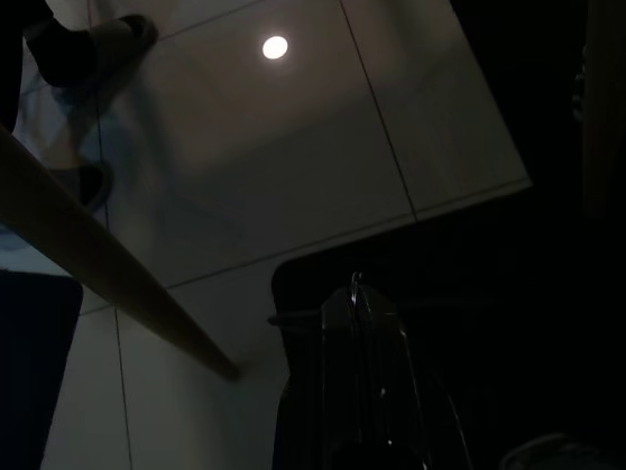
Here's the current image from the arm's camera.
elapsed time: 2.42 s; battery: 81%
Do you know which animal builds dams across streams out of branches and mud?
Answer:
The beaver
At what distance from the camera does pixel 594,5 appear in cm? No need to be exact.
Answer:
36
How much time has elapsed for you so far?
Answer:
2.42 seconds have elapsed.
In this image, which is closer: the table leg at 82,243 or pixel 196,275?
Answer:
table leg at 82,243
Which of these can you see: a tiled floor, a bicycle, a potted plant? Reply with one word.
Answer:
Floor
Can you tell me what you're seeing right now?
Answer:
I see a dim view of a tiled floor with a slanted wooden leg, someone's feet at the upper left, and dark shapes around my gripper.
How far away from the viewer does pixel 233,110 sit in cm? No need to be exact.
Answer:
92
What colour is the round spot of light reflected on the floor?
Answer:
White
